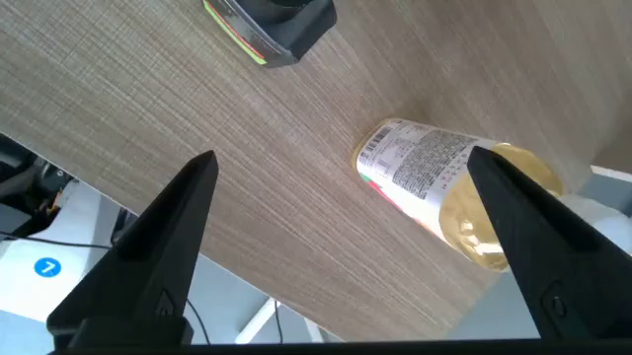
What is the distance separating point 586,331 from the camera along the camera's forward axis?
71 millimetres

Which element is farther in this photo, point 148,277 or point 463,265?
point 463,265

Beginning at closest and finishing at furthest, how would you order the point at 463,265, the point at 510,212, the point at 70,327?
the point at 70,327 < the point at 510,212 < the point at 463,265

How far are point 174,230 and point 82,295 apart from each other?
0.076ft

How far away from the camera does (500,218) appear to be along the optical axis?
0.107 metres

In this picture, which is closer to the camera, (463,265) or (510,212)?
(510,212)

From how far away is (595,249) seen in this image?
7.2cm

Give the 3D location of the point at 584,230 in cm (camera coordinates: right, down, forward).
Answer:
(6.7, 1.3, 7.9)

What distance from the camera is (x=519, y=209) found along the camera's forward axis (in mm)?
94

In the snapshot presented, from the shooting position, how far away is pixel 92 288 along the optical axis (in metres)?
0.066

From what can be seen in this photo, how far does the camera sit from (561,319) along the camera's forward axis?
0.260ft

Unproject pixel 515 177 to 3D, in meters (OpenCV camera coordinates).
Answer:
(0.063, 0.000, 0.101)

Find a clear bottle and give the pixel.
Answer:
(425,177)

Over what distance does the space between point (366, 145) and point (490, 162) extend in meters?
0.163

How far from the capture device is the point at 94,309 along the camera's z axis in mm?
63

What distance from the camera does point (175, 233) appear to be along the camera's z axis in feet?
0.273

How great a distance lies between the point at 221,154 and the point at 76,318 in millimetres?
197
